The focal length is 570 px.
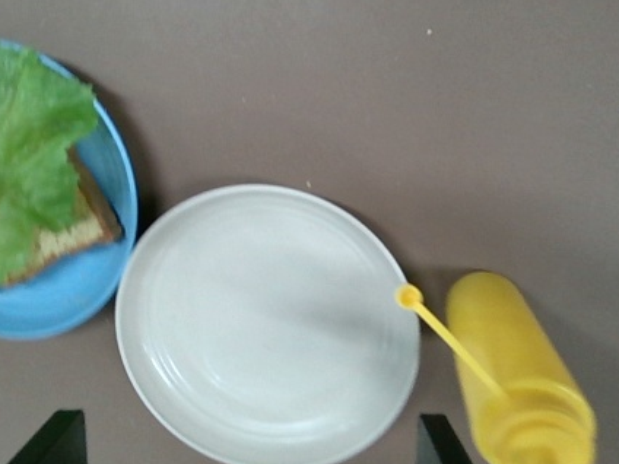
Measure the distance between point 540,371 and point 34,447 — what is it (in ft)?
0.64

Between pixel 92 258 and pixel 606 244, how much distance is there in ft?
1.10

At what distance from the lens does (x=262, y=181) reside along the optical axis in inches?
14.34

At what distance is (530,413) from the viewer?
221 millimetres

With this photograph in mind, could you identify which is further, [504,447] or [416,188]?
[416,188]

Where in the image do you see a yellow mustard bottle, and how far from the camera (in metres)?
(523, 378), 0.235 metres

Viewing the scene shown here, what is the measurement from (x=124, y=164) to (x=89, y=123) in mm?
33

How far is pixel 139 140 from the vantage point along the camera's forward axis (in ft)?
1.21

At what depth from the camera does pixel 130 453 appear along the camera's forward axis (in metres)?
0.43

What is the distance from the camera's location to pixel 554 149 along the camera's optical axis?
0.34m

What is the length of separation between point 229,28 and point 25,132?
0.14 m

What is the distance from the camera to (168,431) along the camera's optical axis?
0.42 m

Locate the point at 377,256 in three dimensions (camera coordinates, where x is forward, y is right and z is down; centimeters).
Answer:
(34.4, 4.1, 1.4)

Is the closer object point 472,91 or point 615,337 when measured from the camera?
point 472,91

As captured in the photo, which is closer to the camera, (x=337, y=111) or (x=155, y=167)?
(x=337, y=111)

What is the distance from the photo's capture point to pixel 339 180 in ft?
1.17

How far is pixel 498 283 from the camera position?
339 mm

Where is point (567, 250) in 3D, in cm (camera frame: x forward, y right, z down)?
(35.0, 15.8, 1.1)
